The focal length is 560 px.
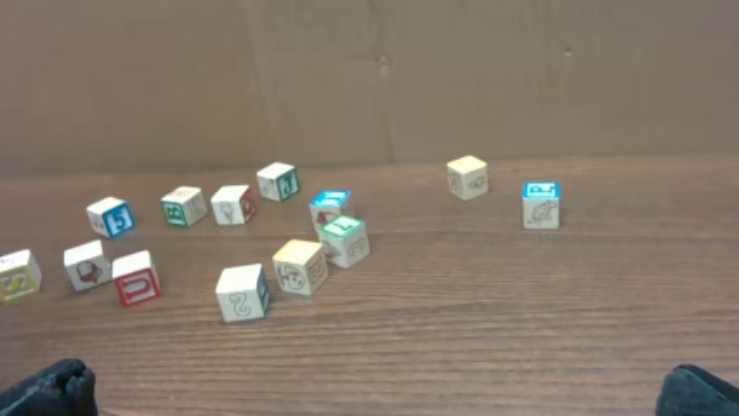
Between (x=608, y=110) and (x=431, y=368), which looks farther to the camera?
(x=608, y=110)

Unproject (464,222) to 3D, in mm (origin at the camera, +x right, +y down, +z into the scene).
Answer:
(87, 13, 515)

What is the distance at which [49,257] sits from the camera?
0.57 meters

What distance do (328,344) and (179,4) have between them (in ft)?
1.48

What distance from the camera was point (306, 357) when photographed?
0.38 m

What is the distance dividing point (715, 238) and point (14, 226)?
712mm

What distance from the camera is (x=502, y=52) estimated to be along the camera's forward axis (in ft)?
1.87

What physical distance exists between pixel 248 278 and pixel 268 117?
0.981ft

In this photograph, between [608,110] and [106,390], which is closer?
[106,390]

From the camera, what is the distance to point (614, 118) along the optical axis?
22.59 inches

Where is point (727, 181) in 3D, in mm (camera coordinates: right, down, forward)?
(335, -25, 510)

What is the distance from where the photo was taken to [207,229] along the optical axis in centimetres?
57.5

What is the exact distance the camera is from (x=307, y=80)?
64.0cm

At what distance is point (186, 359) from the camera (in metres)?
0.40

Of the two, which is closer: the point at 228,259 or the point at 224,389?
the point at 224,389

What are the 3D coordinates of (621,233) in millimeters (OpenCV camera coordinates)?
(210, 21, 460)

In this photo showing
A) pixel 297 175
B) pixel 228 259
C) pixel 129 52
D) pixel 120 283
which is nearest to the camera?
pixel 120 283

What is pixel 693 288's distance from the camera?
0.39m

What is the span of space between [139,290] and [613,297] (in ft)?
1.21

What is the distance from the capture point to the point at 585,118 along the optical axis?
58.1cm

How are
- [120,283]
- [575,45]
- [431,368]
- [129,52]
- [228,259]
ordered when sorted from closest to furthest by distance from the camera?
1. [431,368]
2. [120,283]
3. [228,259]
4. [575,45]
5. [129,52]

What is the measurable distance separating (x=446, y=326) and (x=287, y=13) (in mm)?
393

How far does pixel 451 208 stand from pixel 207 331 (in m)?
0.25
